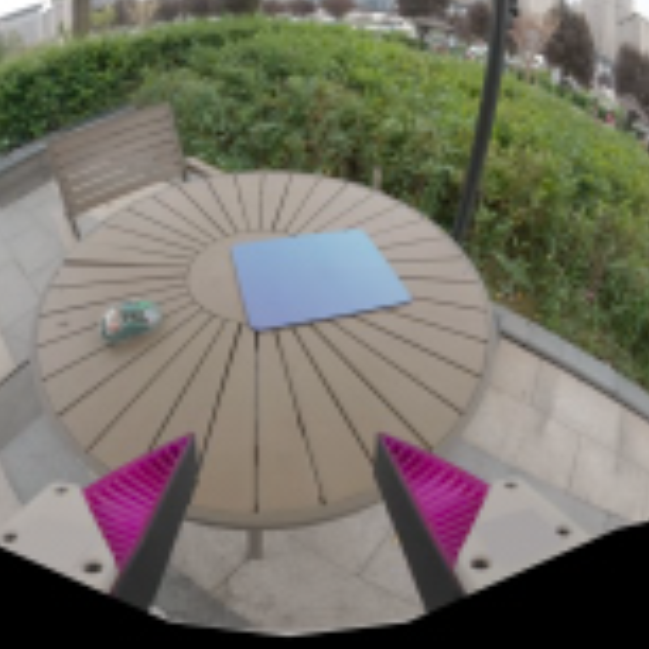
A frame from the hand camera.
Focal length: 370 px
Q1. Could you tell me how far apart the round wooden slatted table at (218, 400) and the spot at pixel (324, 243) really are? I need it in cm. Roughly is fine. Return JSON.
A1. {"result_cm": 36}

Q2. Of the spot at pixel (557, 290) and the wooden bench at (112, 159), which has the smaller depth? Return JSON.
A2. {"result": "wooden bench at (112, 159)"}

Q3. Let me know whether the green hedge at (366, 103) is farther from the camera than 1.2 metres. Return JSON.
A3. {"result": true}

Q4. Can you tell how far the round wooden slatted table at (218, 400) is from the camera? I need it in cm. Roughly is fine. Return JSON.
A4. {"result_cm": 44}

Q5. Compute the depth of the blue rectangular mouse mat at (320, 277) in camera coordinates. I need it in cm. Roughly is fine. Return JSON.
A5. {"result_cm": 61}

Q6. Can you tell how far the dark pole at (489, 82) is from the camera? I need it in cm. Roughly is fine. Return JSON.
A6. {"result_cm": 78}

